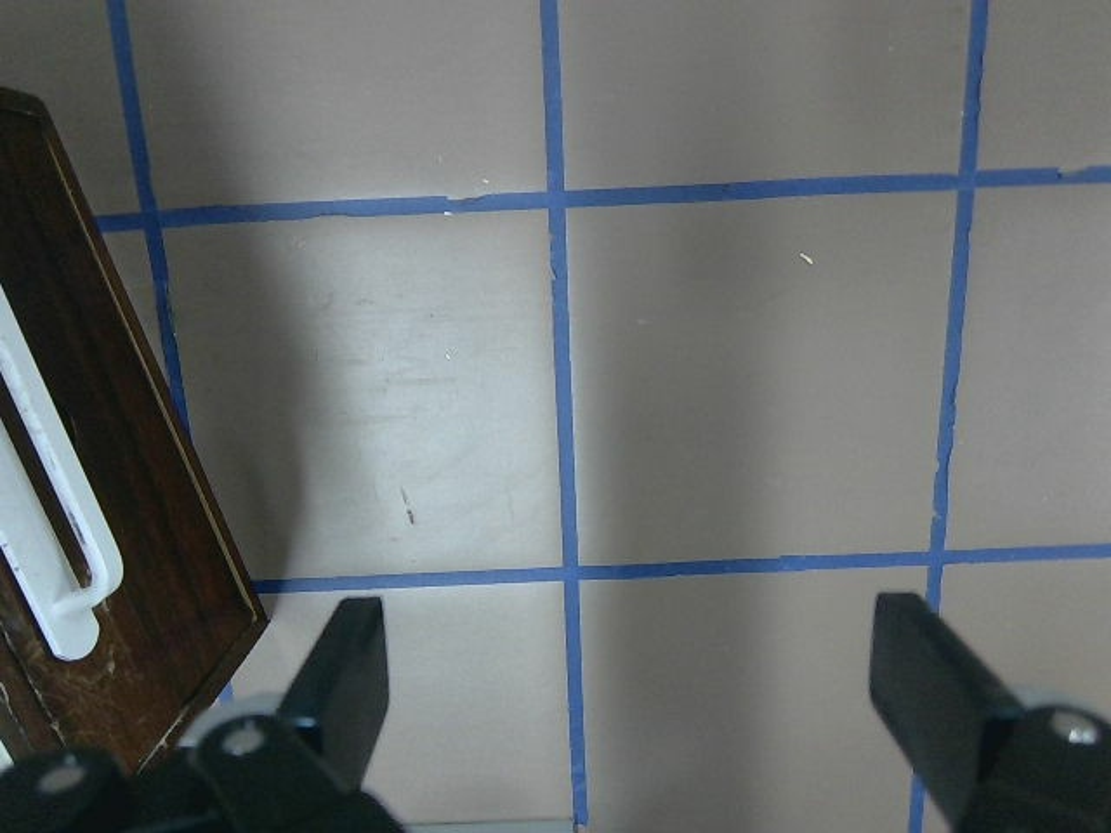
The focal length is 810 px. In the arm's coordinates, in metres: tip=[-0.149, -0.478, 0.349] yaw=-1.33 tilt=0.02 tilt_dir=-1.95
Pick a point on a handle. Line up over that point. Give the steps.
Handle: pixel (59, 603)
Spot straight below the gripper: (590, 354)
Error right in the picture ≈ -0.231 m
Error up in the picture ≈ -0.077 m
Picture right, in the arm's axes = (cos(yaw), sin(yaw)) = (cos(-1.33), sin(-1.33)) = (0.238, -0.971)
Picture up, in the arm's axes = (-sin(yaw), cos(yaw)) = (0.971, 0.238)
Move = error right × picture right + error up × picture up = -0.231 × (0.238, -0.971) + (-0.077) × (0.971, 0.238) = (-0.130, 0.206) m
Target = tip + move = (-0.149, -0.478) + (-0.130, 0.206) = (-0.279, -0.272) m
Distance to move = √((-0.130)² + 0.206²) = 0.244 m
Lined up before the move (within 0.02 m)? 0.244 ≥ 0.02, so no
